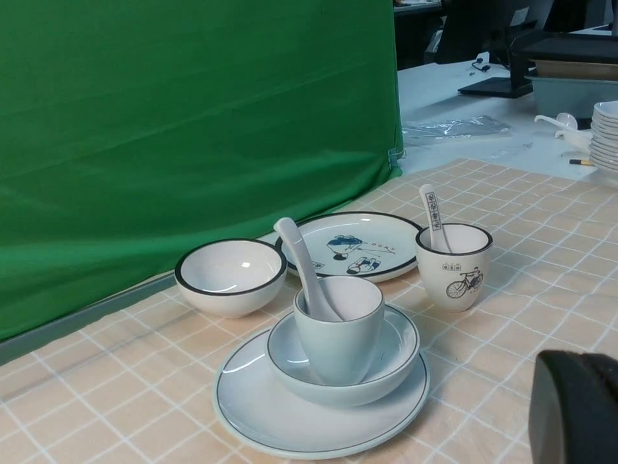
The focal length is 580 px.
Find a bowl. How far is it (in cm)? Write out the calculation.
Pixel: (230, 272)
Edges: (176, 278), (284, 278)
Apparent span = 284 - 176 = 108 px
Physical span ~ 10.8 cm
Depth = focal length * physical span / apparent span = 580 * 10.8 / 108 = 58.0 cm
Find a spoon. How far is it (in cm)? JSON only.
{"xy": [321, 311], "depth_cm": 48.0}
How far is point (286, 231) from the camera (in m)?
0.46
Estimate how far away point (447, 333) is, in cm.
56.8
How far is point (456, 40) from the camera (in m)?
1.56
